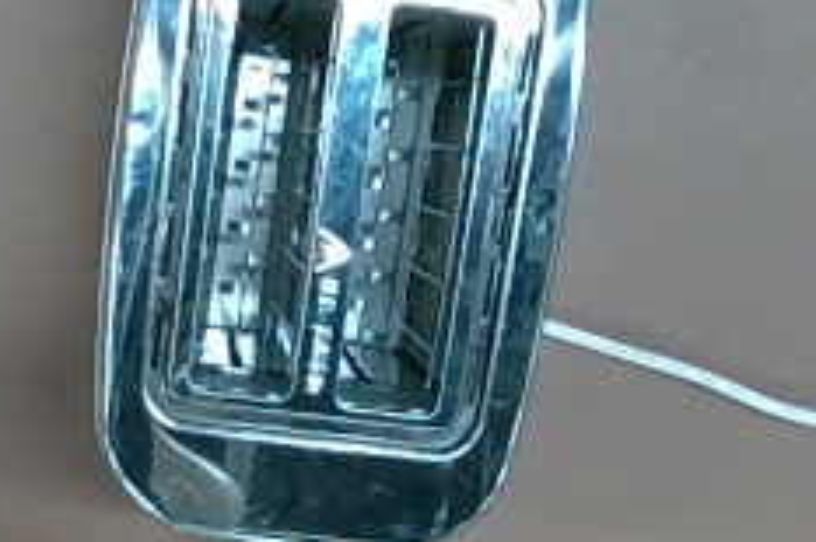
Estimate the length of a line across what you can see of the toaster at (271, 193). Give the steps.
Physical size ≈ 15.6 cm
Edges: (113, 172), (557, 232)
Size in the image = √((557 - 113)² + (232 - 172)²) = 448 px
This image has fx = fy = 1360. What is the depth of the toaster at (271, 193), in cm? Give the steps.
Distance = focal length · physical size / size in the image = 1360 · 15.6 / 448 = 47.4 cm
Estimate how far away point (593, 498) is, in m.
0.675
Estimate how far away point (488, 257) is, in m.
0.478
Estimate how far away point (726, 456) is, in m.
0.673
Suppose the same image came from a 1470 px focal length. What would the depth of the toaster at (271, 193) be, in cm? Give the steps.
Distance = focal length · physical size / size in the image = 1470 · 15.6 / 448 = 51.2 cm
